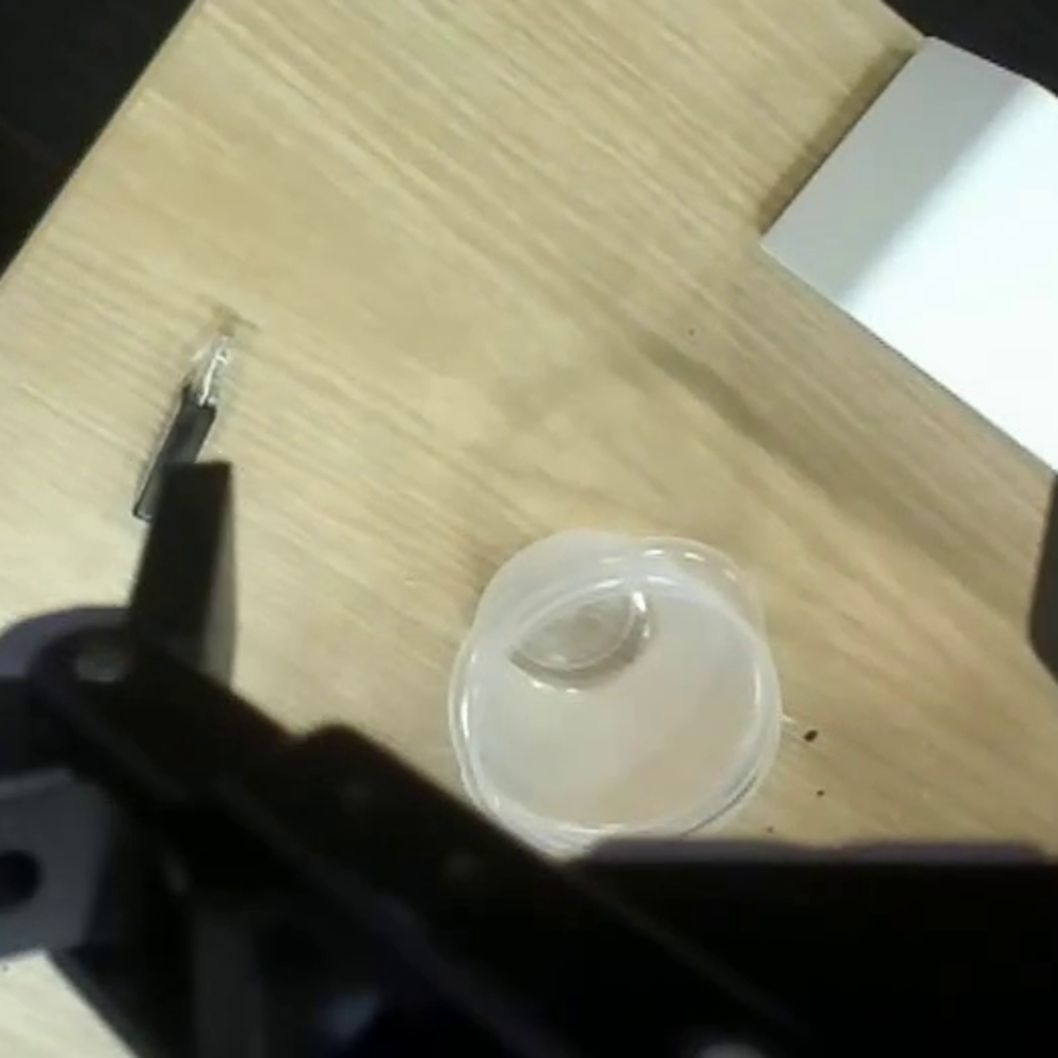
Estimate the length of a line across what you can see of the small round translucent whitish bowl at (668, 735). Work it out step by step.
Real size: about 9.5 cm
Edge pixels: (448, 713), (773, 657)
Size in the image = sqrt((773 - 448)^2 + (713 - 657)^2) = 330 px
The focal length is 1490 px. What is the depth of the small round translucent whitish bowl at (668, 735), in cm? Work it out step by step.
Distance from the camera = focal length * real size / size in the image = 1490 * 9.5 / 330 = 42.9 cm
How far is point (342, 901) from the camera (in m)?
0.083
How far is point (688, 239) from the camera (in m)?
0.453
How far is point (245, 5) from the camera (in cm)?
41.4
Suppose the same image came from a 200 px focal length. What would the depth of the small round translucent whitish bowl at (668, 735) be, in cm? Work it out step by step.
Distance from the camera = focal length * real size / size in the image = 200 * 9.5 / 330 = 5.8 cm
